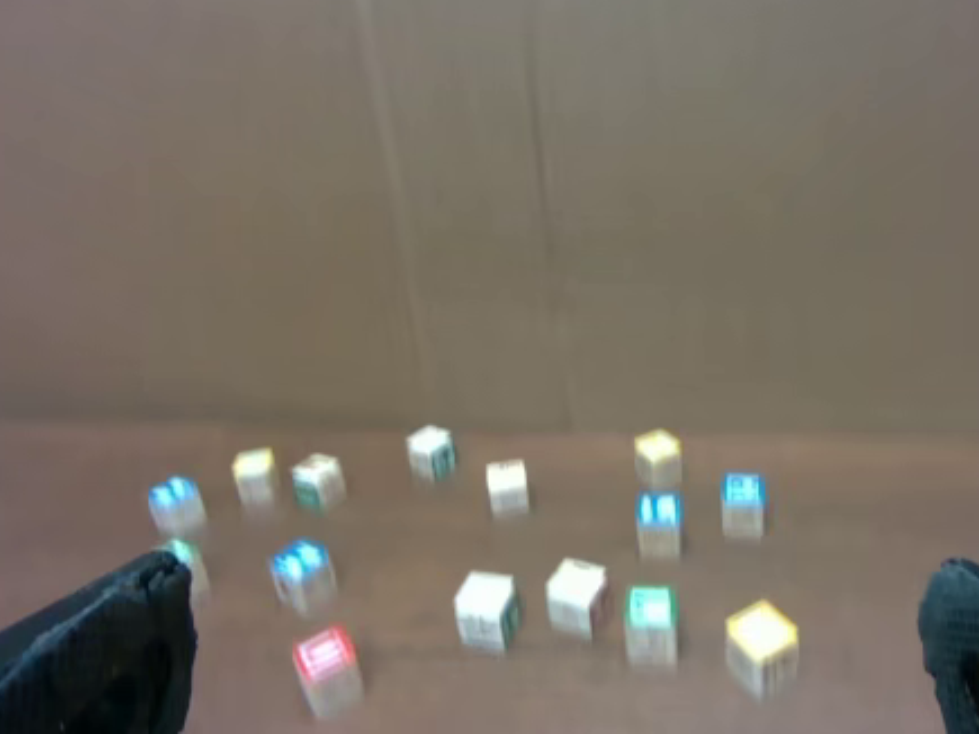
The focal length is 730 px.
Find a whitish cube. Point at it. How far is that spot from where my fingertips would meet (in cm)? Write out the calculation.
Where the fingertips would meet: pixel (572, 594), depth ~ 9.5 cm
Whitish cube: pixel (764, 645), depth ~ 40.0 cm
Forward = object depth - fingertip depth = 40.0 - 9.5 = 30.5 cm
Right of the fingertips ~ 10.5 cm
Down from the fingertips ~ 14.1 cm
Straight-line distance = sqrt(forward**2 + right**2 + down**2) = sqrt(30.5**2 + 10.5**2 + 14.1**2) = 35.2 cm
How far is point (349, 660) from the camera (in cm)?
42.4
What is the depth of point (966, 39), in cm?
52.0
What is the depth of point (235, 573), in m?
0.56
